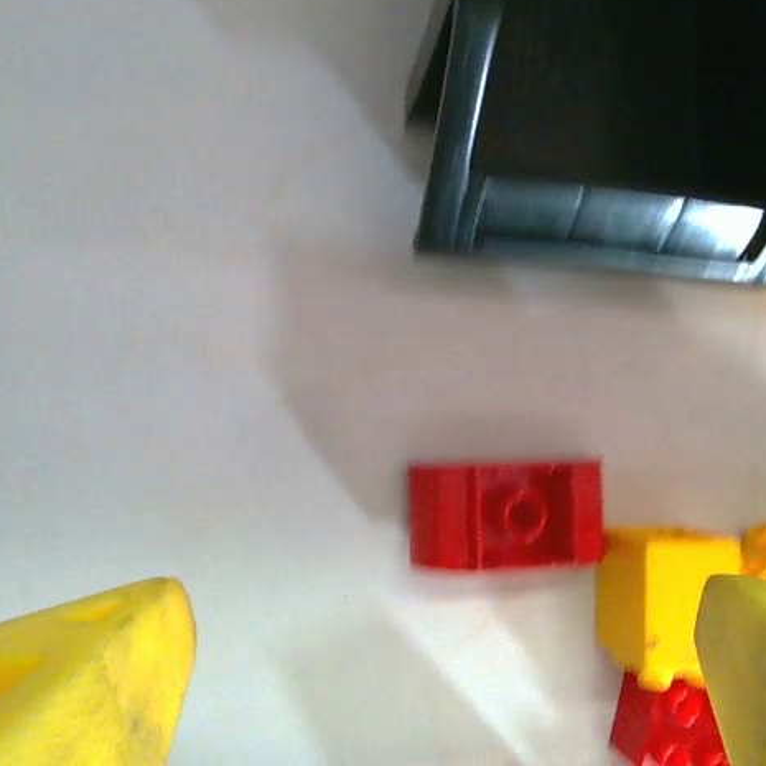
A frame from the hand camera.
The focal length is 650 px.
(1) Is the pointing axis of your fingers within 40 millimeters of the red brick seen at [503, 513]? True or false?
Solution: false
(2) Compute the distance along the gripper's forward axis from the finger tips to the red brick seen at [503, 513]. Answer in millimeters. Number only.
Solution: 83
(3) my fingertips and the yellow brick seen at [663, 593]: how far apart (millimeters)? Number only.
Solution: 120
